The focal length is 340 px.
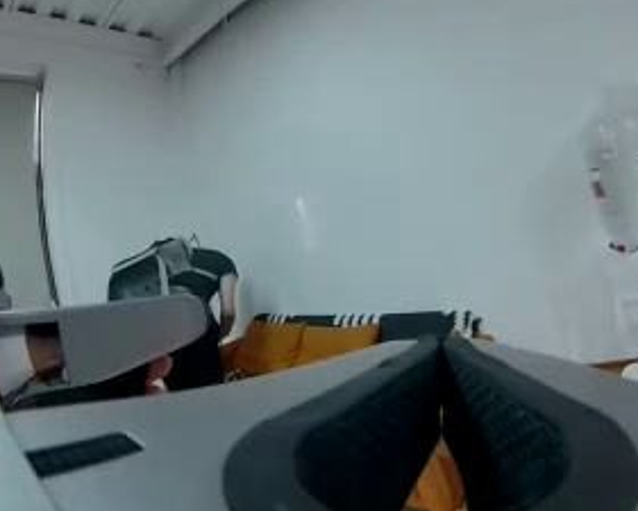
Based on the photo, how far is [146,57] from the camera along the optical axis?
2.66 m

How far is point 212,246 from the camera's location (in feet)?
9.14

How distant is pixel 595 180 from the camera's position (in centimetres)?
83.9

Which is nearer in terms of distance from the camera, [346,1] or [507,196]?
[507,196]

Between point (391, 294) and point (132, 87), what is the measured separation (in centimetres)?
262.6

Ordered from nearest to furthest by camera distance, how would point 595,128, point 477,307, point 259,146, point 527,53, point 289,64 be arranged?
point 595,128 < point 527,53 < point 477,307 < point 289,64 < point 259,146

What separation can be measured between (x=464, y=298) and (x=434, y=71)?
1.06m

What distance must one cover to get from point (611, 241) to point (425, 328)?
3.009ft

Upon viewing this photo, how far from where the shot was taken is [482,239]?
135.5 centimetres

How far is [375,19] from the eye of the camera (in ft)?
4.86

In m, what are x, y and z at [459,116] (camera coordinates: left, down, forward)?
(-0.586, -0.592, 1.299)

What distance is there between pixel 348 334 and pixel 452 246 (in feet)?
2.38

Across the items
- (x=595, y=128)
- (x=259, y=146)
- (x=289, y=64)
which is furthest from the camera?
(x=259, y=146)

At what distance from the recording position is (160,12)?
7.591 ft

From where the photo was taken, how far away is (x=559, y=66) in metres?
0.95

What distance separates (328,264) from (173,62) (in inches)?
91.52

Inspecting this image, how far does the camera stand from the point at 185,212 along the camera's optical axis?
3.04 meters

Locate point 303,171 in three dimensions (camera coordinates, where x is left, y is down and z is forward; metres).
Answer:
(0.104, -0.476, 1.991)

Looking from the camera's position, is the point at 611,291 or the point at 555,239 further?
the point at 555,239

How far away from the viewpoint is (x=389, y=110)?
1.53m

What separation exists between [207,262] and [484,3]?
188.1 cm

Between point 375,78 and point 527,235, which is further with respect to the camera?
point 375,78

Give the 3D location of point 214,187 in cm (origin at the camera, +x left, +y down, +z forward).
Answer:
(79.8, -48.4, 265.3)
